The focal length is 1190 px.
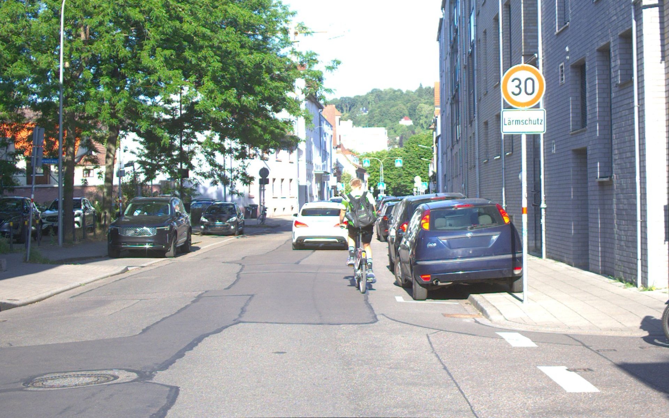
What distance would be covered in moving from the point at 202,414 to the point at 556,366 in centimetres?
388

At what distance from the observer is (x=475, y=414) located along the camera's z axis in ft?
26.4

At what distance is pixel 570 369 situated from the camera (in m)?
10.2

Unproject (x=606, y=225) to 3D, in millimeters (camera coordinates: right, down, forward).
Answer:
(4725, 361, 20588)

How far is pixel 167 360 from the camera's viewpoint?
1041 cm

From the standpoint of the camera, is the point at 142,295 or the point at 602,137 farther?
the point at 602,137

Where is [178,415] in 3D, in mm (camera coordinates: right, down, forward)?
(-1021, 1390, 7946)

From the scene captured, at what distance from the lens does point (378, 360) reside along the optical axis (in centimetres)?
1070

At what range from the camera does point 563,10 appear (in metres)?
25.0

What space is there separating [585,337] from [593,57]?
999 centimetres

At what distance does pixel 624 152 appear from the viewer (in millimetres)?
19220

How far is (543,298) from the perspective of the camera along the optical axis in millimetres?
16663

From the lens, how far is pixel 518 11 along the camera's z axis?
1309 inches

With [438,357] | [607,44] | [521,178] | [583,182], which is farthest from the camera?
[521,178]

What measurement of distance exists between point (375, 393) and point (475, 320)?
6.54 meters

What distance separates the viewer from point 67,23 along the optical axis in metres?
39.0

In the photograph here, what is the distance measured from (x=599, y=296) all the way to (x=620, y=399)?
8.72m

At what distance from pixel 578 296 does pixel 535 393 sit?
338 inches

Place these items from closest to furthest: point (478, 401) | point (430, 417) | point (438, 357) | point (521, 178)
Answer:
point (430, 417) < point (478, 401) < point (438, 357) < point (521, 178)

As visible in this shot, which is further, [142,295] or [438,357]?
[142,295]

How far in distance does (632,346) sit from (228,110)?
36.9 metres

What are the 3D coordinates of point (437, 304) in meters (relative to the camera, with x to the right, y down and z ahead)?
(1.52, 1.43, 17.24)

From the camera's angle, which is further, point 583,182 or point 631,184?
point 583,182
